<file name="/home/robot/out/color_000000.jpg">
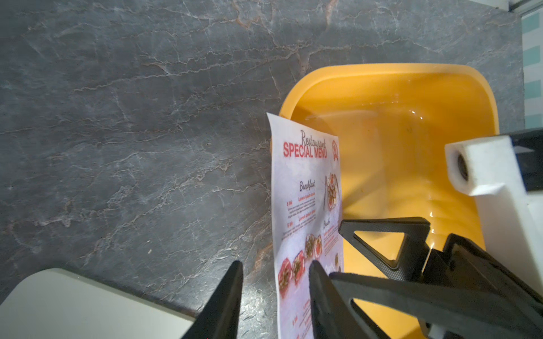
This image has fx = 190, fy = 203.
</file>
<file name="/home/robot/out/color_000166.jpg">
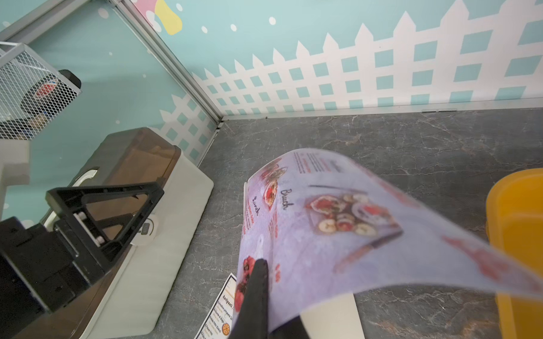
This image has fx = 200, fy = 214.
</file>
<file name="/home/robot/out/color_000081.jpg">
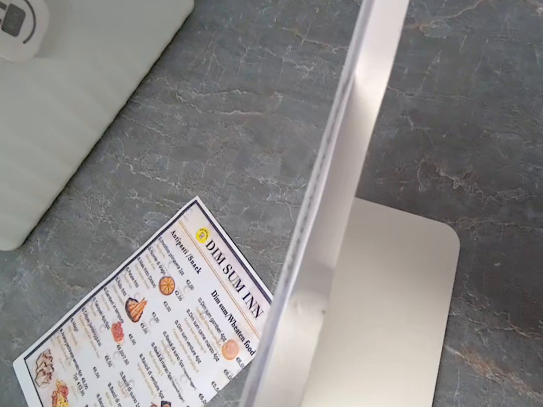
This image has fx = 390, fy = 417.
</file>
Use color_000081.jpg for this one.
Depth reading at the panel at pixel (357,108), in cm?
9.3 centimeters

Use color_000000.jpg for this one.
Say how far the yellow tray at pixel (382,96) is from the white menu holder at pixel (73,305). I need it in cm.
33.7 centimeters

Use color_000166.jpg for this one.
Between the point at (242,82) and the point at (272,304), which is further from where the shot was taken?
the point at (242,82)

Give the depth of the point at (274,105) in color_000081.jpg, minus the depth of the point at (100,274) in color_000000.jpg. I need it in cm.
22.1 centimeters

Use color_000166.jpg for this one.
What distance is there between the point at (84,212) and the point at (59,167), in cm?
41.3 centimeters

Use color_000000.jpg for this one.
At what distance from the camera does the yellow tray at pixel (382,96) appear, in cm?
21.7 centimeters

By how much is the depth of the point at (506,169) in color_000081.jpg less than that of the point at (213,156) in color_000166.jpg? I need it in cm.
31.4 centimeters

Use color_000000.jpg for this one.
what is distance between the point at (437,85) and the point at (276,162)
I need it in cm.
21.6 centimeters

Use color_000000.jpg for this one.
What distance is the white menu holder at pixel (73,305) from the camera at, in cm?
14.7 centimeters

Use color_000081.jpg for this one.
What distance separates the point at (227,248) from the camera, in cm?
33.1 centimeters

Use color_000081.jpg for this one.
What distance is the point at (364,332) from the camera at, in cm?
26.8 centimeters

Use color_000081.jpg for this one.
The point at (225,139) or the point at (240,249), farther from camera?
the point at (225,139)

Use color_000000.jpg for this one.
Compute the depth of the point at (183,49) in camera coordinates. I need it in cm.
17.2 centimeters

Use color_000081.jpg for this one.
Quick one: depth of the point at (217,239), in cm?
33.7 centimeters

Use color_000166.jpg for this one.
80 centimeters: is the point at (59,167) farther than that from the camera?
no

